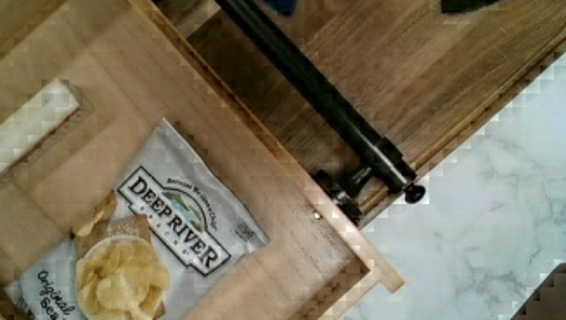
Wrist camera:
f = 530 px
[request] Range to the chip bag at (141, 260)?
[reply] about 0.404 m
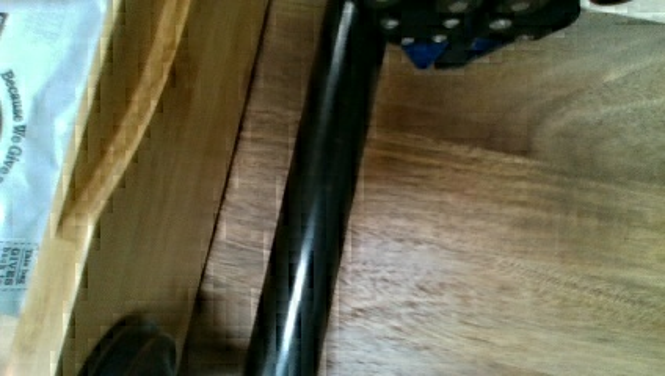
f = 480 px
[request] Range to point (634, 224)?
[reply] about 0.201 m
